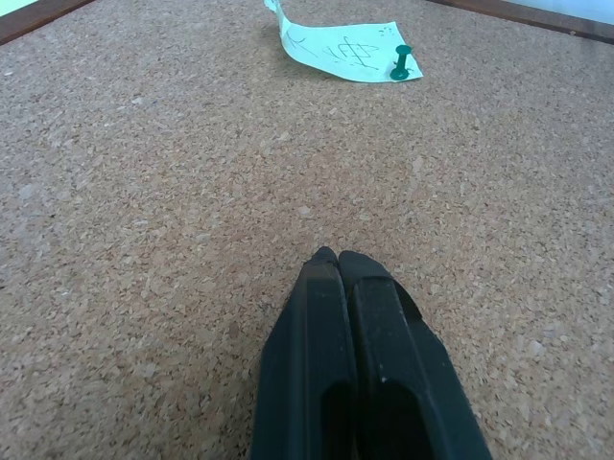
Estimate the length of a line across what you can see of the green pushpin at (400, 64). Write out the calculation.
True size ≈ 1.5 cm
Endpoints: (399, 80), (402, 44)
Apparent size = √((402 − 399)² + (80 − 44)²) = 36 px
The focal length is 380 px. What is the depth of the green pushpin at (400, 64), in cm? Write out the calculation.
Distance from the camera = focal length × true size / apparent size = 380 × 1.5 / 36 = 15.8 cm
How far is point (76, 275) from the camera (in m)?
0.103
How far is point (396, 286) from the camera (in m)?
0.082
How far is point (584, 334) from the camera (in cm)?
10.0
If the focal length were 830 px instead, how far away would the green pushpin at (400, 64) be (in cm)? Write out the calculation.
Distance from the camera = focal length × true size / apparent size = 830 × 1.5 / 36 = 34.6 cm
